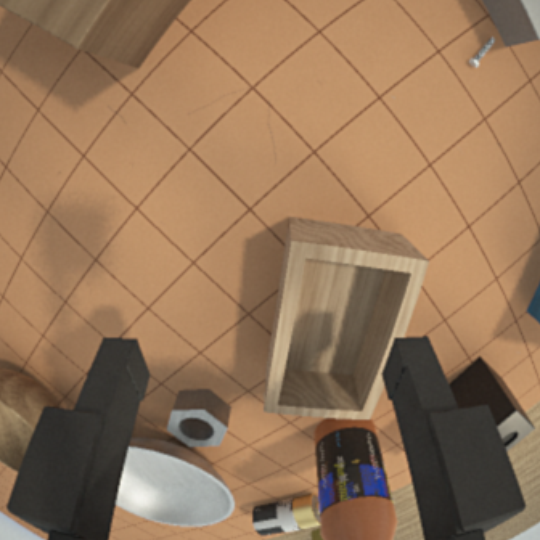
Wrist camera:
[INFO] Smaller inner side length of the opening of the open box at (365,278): 0.05 metres
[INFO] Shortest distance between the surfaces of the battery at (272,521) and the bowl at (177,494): 0.03 metres
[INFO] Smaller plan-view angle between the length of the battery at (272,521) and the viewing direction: 58°
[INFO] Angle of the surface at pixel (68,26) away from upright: 90°
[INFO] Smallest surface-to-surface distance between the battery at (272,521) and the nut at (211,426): 0.11 metres
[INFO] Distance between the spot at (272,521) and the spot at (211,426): 0.13 metres
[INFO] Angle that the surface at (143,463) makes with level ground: 1°
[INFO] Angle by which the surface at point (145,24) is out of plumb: 0°
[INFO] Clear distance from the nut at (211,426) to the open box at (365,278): 0.04 metres
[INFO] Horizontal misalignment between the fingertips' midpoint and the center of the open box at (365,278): 0.04 metres
